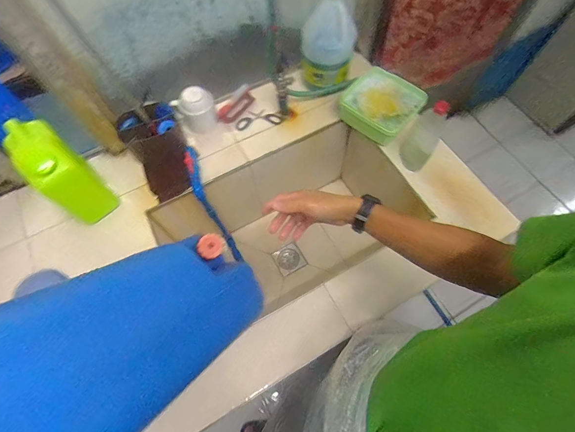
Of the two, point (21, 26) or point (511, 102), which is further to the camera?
point (511, 102)

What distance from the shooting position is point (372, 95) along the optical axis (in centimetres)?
91.8

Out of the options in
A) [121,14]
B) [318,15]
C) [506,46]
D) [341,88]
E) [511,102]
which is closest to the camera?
[121,14]

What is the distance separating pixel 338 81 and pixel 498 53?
101.2 centimetres

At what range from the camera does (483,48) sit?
1387mm

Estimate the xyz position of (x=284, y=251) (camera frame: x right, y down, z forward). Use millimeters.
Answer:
(-10, 132, 1189)

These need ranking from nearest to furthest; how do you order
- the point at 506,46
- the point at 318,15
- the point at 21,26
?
1. the point at 21,26
2. the point at 318,15
3. the point at 506,46

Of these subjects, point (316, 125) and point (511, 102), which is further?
point (511, 102)

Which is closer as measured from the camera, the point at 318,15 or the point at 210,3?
the point at 210,3

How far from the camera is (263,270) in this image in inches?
46.18

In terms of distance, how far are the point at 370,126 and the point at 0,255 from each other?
1.04 meters

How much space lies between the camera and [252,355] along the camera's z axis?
1.48 meters

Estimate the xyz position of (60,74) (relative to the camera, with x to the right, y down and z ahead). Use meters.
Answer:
(-0.484, -0.303, 0.671)

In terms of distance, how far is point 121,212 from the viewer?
0.83 metres

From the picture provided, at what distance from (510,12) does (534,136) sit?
1164 millimetres

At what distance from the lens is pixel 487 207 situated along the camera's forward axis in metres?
0.84

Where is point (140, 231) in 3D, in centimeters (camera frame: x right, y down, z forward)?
(-38.5, 3.8, 83.5)

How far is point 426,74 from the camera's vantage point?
4.860 ft

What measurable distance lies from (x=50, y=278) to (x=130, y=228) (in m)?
0.20

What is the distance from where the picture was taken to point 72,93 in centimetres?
71.3

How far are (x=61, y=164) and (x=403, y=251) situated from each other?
0.69 meters

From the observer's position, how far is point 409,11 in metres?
1.01

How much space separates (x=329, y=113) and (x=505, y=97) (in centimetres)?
148.7
